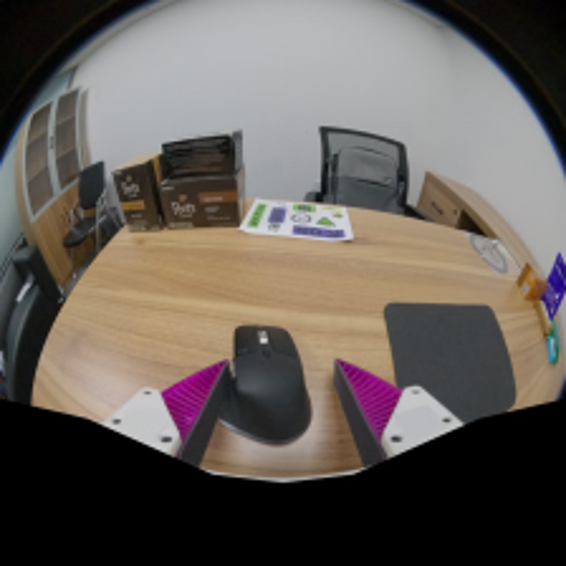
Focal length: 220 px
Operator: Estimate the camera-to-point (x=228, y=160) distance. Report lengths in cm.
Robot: 30.4 cm
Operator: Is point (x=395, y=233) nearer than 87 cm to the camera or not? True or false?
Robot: true
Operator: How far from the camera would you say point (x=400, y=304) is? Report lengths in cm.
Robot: 26.6 cm
